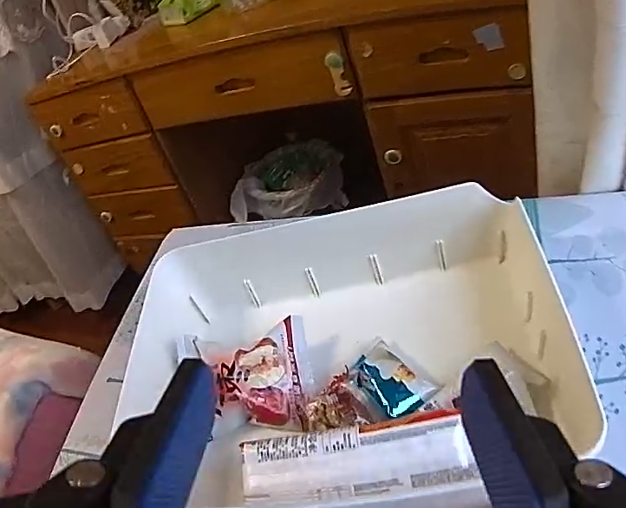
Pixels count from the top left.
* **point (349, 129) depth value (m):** 1.49
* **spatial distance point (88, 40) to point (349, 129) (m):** 0.78
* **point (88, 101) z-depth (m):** 1.13
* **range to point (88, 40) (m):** 1.26
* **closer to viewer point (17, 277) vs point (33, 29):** point (33, 29)
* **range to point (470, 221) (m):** 0.44
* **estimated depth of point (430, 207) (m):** 0.43
